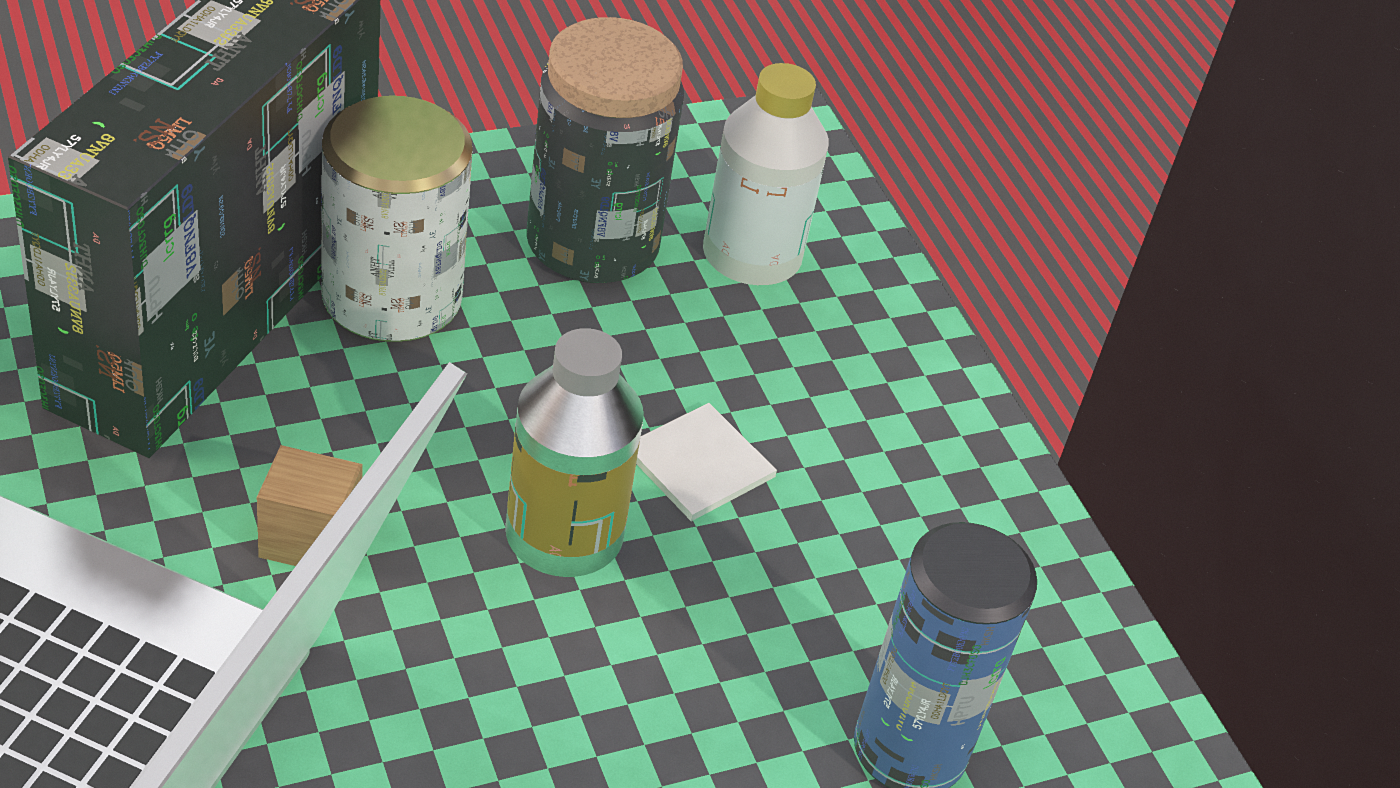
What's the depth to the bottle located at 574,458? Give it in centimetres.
92.5 cm
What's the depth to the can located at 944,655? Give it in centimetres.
84.9 cm
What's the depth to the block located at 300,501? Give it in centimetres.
93.6 cm
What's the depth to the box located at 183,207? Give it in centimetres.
93.1 cm
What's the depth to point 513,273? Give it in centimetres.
112.6 cm
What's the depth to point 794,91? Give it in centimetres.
107.4 cm
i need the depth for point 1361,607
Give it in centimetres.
136.6 cm
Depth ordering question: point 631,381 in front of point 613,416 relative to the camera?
Nope
